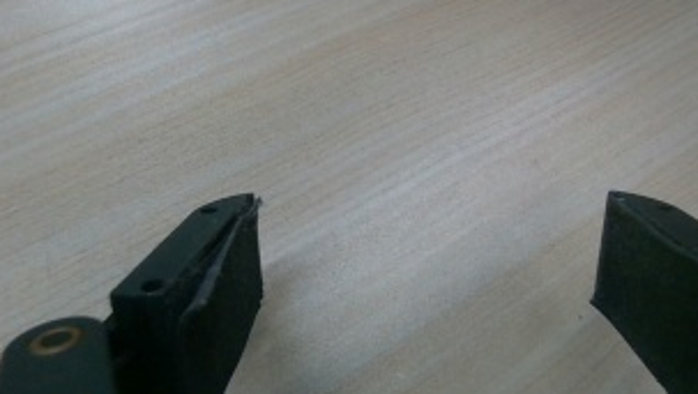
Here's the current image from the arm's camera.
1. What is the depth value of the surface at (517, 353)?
10.7 cm.
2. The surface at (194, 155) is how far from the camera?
12.9 cm.
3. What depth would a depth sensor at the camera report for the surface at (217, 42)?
14.5 cm.
